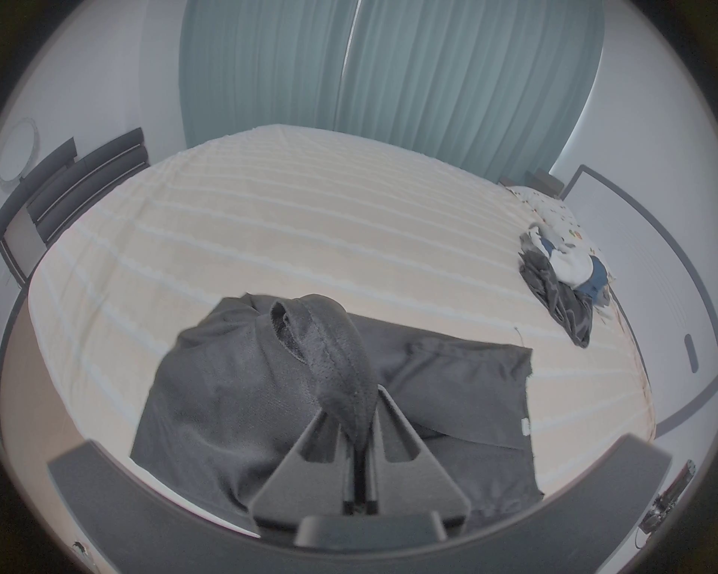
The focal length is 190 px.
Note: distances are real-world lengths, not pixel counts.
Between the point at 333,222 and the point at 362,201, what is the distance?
0.112 metres

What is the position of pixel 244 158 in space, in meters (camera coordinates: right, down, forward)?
(-0.352, -0.395, 0.476)

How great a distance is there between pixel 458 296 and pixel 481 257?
0.151 m

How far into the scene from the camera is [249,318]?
17.1cm

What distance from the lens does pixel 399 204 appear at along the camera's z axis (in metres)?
0.426

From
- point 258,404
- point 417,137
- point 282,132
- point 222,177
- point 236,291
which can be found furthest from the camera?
point 417,137

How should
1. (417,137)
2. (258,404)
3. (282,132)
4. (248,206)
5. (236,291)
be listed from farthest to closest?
(417,137)
(282,132)
(248,206)
(236,291)
(258,404)

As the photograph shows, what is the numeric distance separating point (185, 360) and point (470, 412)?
0.268m

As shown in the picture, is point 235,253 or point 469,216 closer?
point 235,253

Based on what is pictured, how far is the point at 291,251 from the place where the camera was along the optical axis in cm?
26.5

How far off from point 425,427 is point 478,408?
2.41 inches

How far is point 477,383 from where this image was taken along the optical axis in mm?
167

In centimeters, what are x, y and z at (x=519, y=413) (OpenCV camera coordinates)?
(17.4, 13.6, 14.9)

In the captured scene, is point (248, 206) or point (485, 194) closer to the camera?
point (248, 206)

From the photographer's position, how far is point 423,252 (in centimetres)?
32.4

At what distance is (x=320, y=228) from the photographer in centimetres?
31.1

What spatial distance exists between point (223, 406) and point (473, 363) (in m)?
0.242

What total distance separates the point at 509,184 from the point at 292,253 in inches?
67.22

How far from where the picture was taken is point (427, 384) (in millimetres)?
160

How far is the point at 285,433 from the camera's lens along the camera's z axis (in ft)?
0.383

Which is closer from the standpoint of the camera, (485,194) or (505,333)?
(505,333)

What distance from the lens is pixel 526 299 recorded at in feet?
1.017

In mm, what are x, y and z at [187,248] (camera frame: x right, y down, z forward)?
(-257, -58, 230)
